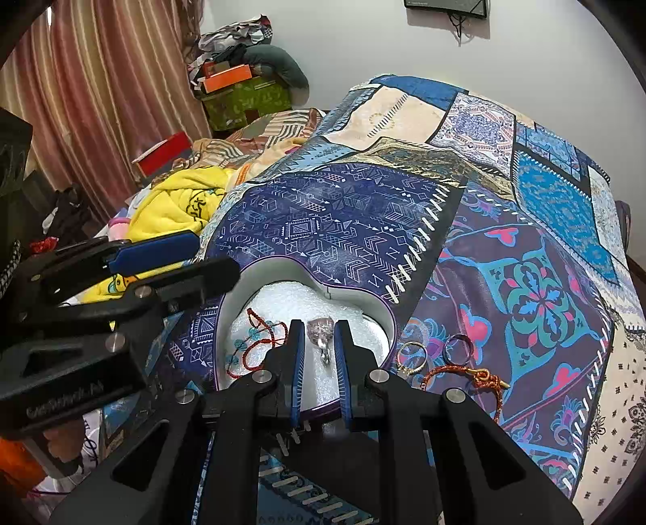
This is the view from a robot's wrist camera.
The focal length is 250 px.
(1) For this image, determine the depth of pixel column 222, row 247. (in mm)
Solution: 228
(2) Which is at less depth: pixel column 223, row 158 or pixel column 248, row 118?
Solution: pixel column 223, row 158
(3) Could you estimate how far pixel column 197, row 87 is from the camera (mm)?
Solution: 1174
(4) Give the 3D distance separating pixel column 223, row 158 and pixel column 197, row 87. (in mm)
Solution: 1039
